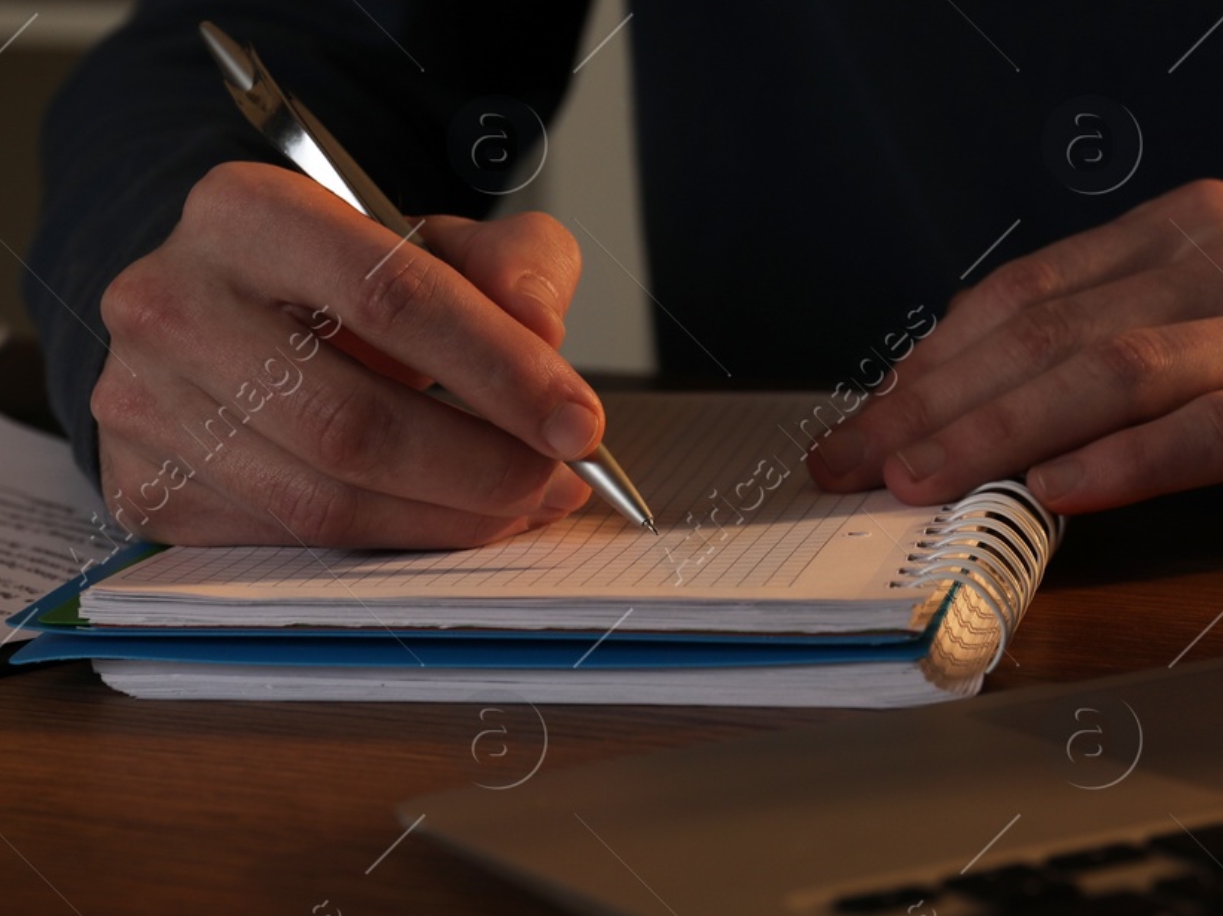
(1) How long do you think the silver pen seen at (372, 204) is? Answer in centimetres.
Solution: 14.4 cm
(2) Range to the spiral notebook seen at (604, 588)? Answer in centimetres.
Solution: 54.4 cm
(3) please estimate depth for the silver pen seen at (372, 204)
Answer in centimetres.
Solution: 62.0 cm
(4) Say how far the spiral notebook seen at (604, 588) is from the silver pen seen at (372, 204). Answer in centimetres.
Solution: 12.1 cm
